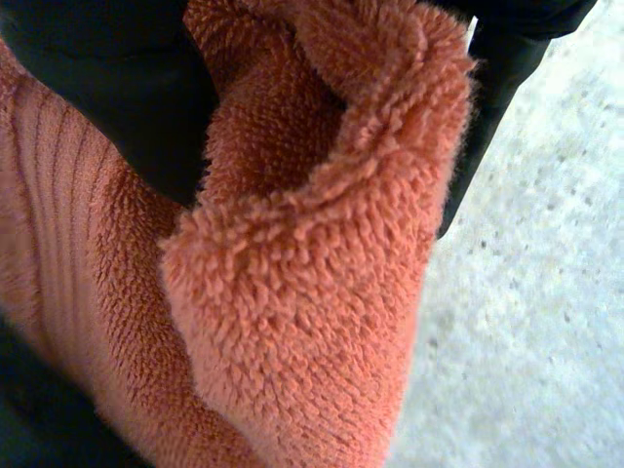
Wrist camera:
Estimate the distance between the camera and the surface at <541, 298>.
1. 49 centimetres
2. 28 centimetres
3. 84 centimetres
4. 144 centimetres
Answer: 1.
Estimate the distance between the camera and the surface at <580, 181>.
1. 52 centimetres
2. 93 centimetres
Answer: 1.
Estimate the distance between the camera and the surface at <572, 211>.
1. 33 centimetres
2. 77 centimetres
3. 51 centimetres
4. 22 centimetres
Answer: 3.
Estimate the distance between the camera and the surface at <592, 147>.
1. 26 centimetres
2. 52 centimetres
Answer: 2.
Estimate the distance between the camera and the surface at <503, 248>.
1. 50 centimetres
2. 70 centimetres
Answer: 1.
